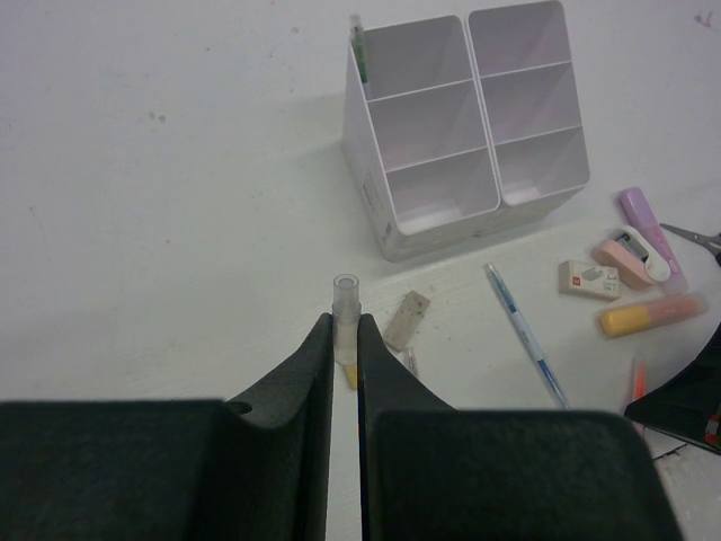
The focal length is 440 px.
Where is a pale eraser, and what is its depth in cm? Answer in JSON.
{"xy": [579, 278], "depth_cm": 41.7}
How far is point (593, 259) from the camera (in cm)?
44.3
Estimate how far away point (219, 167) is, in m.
0.425
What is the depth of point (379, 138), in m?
0.382
